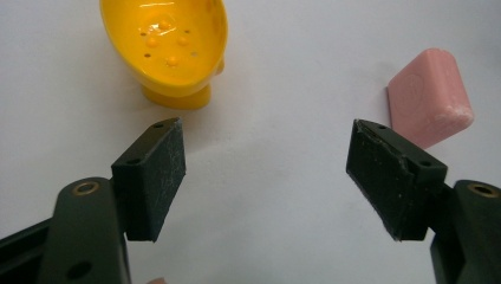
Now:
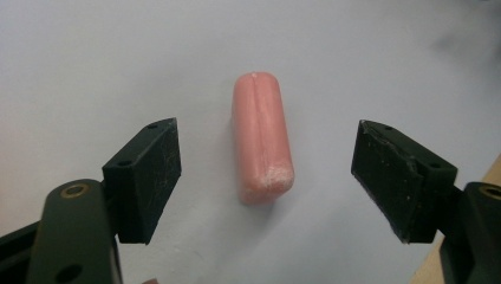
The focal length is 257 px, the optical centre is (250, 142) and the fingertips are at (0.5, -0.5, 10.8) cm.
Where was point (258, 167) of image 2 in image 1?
[450, 102]
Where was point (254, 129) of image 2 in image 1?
[444, 81]
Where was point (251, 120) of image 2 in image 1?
[440, 75]
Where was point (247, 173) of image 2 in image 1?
[438, 105]
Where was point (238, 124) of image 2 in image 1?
[427, 79]
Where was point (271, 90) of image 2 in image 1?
[452, 63]
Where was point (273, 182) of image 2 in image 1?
[463, 115]
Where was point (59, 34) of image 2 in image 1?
out of view
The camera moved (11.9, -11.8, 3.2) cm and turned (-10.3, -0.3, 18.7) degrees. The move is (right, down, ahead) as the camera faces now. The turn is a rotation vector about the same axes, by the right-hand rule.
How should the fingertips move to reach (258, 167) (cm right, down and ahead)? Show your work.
Same point in image 1: (450, 102)
Lens distortion: small
Corrected for the turn = (450, 102) rotated by (10.3, 0.3, -18.7) degrees = (433, -15)
Disparity in y = -15 - 167 = -182 px
Pixels from centre = -15 - 142 = -157 px
Depth = (focal length * move down - pixels from centre * move ahead) / disparity = (257 * (-11.8) - (-157) * 3.2) / (-182) = (-3032.6 - (-502.4)) / (-182) = -2530.2 / (-182) = 13.9 cm
Right of the camera = (x - centre x) * depth / focal length = (258 - 250) * 13.9 / 257 = 0.4 cm
Down from the camera = (y - centre y) * depth / focal length = (167 - 142) * 13.9 / 257 = 1.4 cm
Offset = (right, down, depth) - fingertips = (0.4, 1.4, 13.9) - (0.5, -0.5, 10.8) = (-0.1, 1.9, 3.1) cm
Between the fingers? no
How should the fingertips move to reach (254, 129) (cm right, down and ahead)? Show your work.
Same point in image 1: (444, 81)
Lens distortion: small
Corrected for the turn = (444, 81) rotated by (10.3, 0.3, -18.7) degrees = (423, -37)
Disparity in x = 423 - 254 = 169 px
Pixels from centre = 423 - 250 = 173 px
Depth = (focal length * move right - pixels from centre * move ahead) / disparity = (257 * 11.9 - 173 * 3.2) / 169 = (3058.3 - 553.6) / 169 = 2504.7 / 169 = 14.8 cm
Right of the camera = (x - centre x) * depth / focal length = (254 - 250) * 14.8 / 257 = 0.2 cm
Down from the camera = (y - centre y) * depth / focal length = (129 - 142) * 14.8 / 257 = -0.7 cm
Offset = (right, down, depth) - fingertips = (0.2, -0.7, 14.8) - (0.5, -0.5, 10.8) = (-0.3, -0.2, 4.0) cm
Between the fingers? no
